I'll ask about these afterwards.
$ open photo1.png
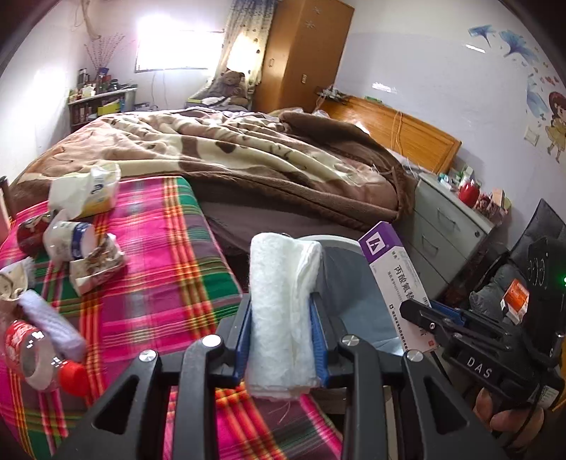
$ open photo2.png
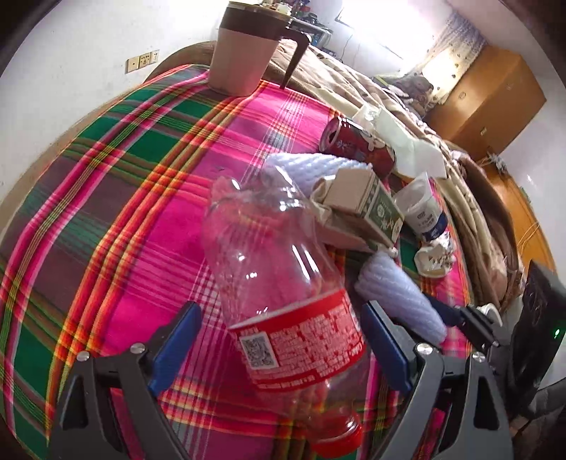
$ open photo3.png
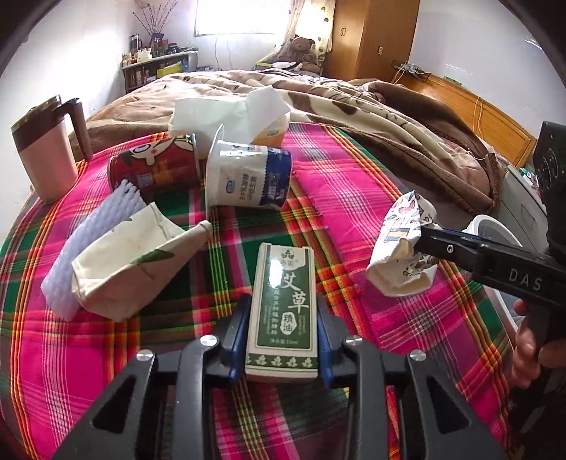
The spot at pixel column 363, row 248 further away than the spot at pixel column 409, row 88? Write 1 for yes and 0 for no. 0
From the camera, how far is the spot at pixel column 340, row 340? About 3.1 inches.
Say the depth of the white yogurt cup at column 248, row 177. That's 5.6 inches.
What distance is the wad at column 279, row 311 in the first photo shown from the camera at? Somewhere near 4.0 inches.
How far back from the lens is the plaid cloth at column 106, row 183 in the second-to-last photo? Estimated at 4.7 inches.
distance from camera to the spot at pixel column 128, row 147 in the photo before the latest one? Approximately 5.5 inches.
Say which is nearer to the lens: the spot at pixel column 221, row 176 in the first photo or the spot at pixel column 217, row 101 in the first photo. The spot at pixel column 221, row 176 in the first photo.
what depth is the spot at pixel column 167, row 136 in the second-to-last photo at It's 6.3 inches away.
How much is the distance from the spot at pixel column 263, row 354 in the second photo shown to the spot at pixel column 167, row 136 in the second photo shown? My estimate is 7.3 inches.
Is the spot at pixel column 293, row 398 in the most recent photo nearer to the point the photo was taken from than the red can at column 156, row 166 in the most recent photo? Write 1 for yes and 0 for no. 1
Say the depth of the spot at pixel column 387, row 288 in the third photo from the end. Approximately 6.9 inches.
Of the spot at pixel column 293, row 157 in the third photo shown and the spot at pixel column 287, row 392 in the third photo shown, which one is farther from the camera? The more distant is the spot at pixel column 293, row 157 in the third photo shown.
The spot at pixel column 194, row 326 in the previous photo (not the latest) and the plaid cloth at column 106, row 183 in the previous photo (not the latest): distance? roughly 4.9 inches
